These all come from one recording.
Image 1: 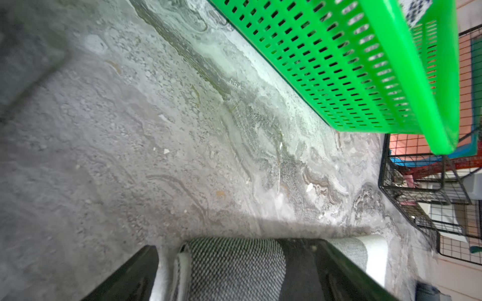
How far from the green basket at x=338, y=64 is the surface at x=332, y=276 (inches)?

5.1 inches

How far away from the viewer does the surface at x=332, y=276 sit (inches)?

3.2 inches

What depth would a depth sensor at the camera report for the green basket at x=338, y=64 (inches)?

5.0 inches

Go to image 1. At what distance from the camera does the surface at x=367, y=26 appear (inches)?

3.8 inches

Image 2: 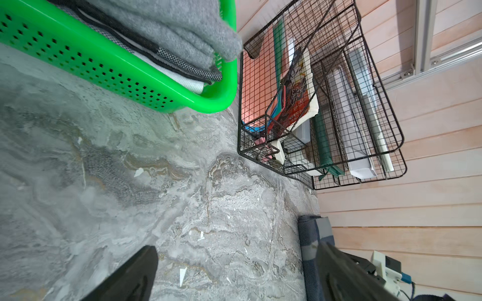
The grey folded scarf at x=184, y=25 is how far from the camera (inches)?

5.9 inches

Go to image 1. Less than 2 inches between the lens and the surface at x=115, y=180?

nope

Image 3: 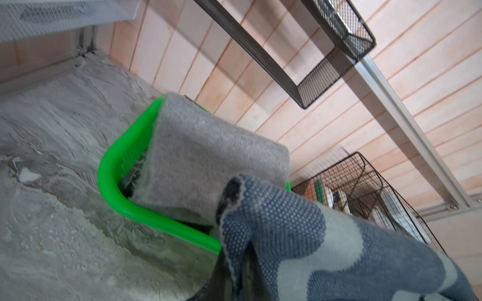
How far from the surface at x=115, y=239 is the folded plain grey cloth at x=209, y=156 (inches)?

7.2 inches

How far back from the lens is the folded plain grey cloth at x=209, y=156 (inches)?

11.3 inches

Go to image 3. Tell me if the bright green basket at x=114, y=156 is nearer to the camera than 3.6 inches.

nope

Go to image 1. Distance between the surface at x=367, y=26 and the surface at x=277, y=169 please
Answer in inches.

4.5 inches

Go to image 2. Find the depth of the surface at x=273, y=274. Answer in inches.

13.1 inches

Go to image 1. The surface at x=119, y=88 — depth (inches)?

4.1 inches

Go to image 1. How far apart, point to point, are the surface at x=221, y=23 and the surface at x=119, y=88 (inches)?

3.8 inches

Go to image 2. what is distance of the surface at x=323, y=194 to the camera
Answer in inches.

26.1 inches

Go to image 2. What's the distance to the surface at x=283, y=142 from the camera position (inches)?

16.1 inches

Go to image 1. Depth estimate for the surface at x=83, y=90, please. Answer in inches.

3.7 inches

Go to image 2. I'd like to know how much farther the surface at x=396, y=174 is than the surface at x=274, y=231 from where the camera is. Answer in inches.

6.8 inches

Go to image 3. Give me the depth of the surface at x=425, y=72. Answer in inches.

15.0 inches

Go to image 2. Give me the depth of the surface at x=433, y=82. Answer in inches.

20.4 inches

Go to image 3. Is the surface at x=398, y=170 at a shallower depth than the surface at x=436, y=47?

nope

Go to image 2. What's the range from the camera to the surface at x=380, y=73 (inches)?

22.7 inches

